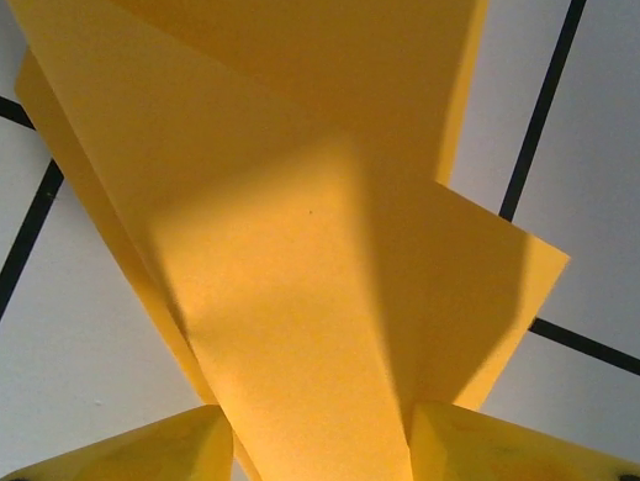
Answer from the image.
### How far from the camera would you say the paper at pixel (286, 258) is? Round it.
Seen from the camera, the paper at pixel (286, 258) lies at a depth of 4 in.

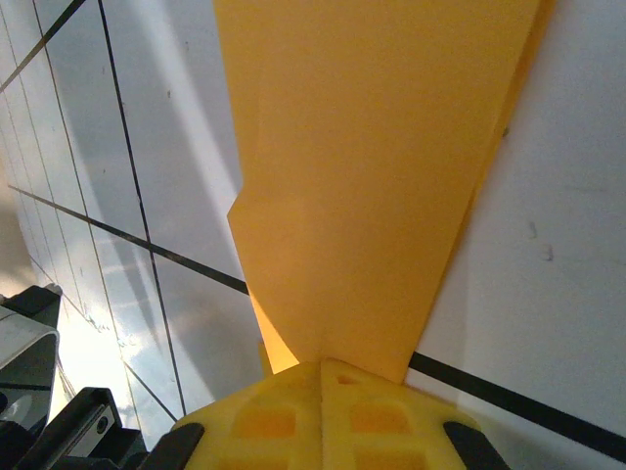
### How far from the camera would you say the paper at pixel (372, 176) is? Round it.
Seen from the camera, the paper at pixel (372, 176) lies at a depth of 3 in.

